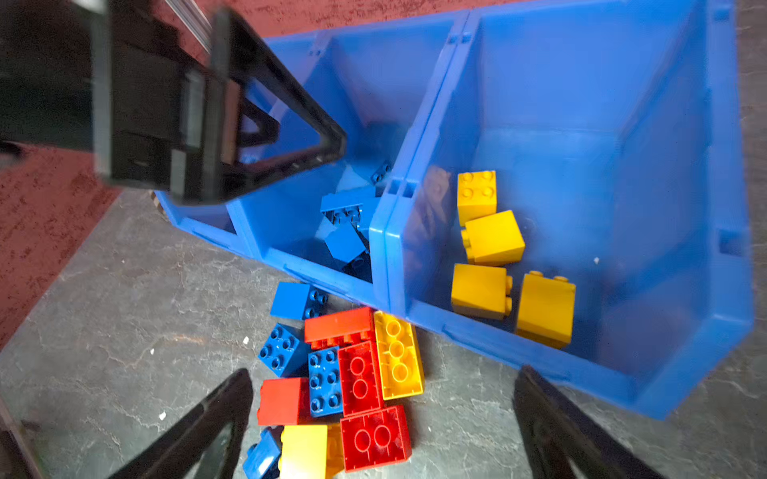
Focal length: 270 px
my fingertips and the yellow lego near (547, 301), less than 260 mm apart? yes
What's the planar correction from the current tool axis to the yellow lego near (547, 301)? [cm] right by 12 cm, down by 4 cm
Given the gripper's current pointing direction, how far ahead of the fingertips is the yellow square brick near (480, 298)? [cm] 10 cm
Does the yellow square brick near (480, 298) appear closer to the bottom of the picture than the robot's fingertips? no
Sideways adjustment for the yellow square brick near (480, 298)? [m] right by 0.08 m
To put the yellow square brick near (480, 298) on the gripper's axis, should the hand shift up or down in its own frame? down
